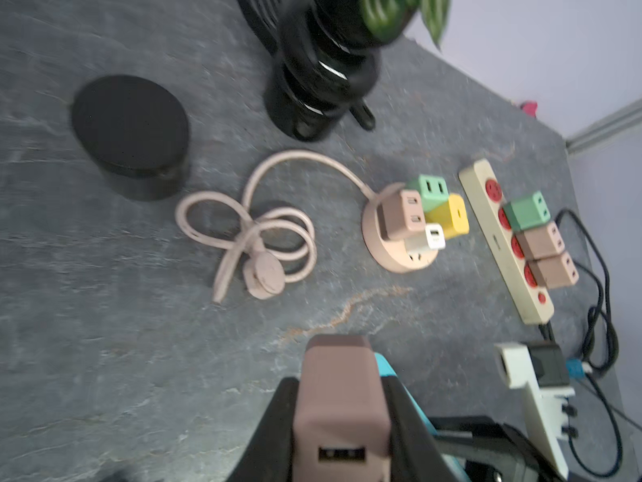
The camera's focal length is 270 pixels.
(1) camera to the brown plug at (339, 401) distance pls
I need it in cm. Spell it out.
Solution: seven centimetres
(2) What depth would a depth sensor at the camera report for the surface at (98, 343)? I need it in cm. Spell it out.
Solution: twenty-one centimetres
(3) Find the real distance, not the image one, between the surface at (118, 341) and the brown plug at (339, 401). I need it in cm. Spell it out.
Solution: twenty-one centimetres
